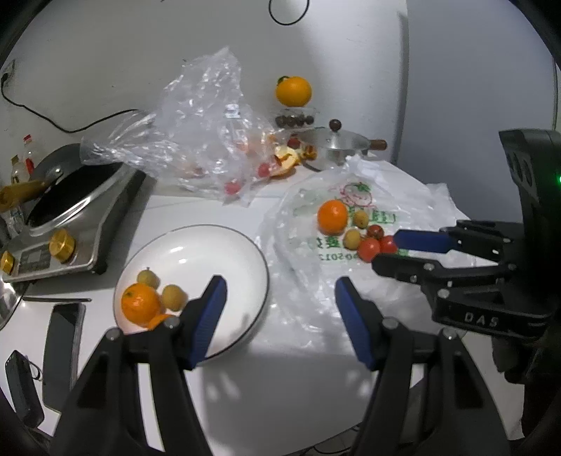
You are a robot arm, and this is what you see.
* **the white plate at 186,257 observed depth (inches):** 9.9
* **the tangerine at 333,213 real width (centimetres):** 4.1
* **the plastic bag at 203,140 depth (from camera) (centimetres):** 32.5
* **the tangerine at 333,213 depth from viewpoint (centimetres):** 27.2
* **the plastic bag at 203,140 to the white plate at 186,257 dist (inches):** 7.8
